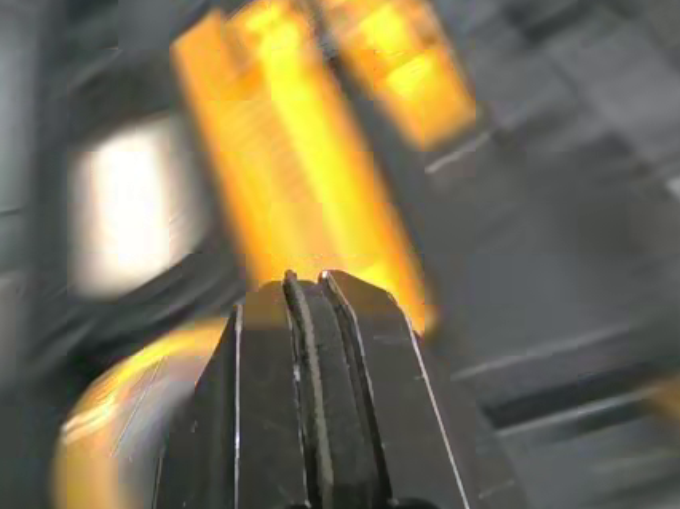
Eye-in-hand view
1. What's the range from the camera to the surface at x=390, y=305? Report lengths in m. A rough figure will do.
~0.08 m
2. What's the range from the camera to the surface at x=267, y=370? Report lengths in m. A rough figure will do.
~0.07 m
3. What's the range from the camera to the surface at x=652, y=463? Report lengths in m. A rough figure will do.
~0.11 m
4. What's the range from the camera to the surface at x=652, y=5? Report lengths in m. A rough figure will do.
~0.17 m
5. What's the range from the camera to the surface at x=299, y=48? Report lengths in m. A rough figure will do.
~0.18 m
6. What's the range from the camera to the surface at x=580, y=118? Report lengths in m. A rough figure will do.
~0.15 m
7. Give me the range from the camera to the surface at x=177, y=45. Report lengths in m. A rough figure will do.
~0.18 m
